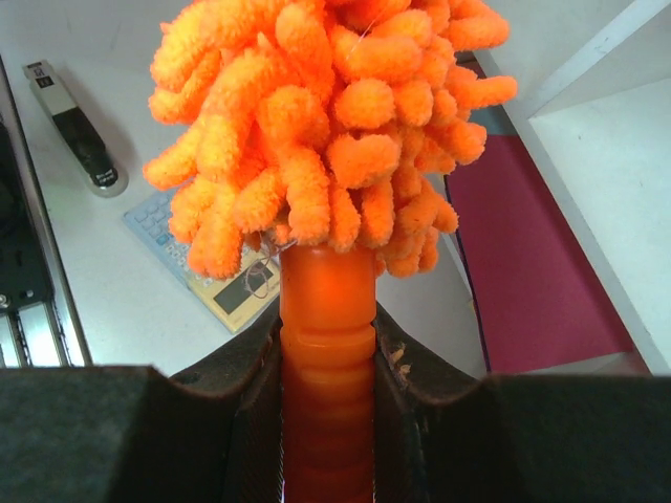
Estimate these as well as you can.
### Checking: how far is the point at (199, 234) from my camera right now in centimetres? Leave out the unit.
8.7

### Checking: how far is the point at (312, 474) from my camera right now in centimetres? Leave out the unit.
10.2

### Checking: how far is the point at (139, 106) from my camera right now in centimetres? Leave out the unit.
46.0

### Checking: how far is the point at (385, 305) from my camera right now in centimetres? Leave out the unit.
45.2

### Checking: how far is the point at (235, 355) from my camera right now in centimetres? Leave out the unit.
9.0

### Checking: how far is the point at (229, 374) from my camera right now in centimetres? Leave out the unit.
7.8

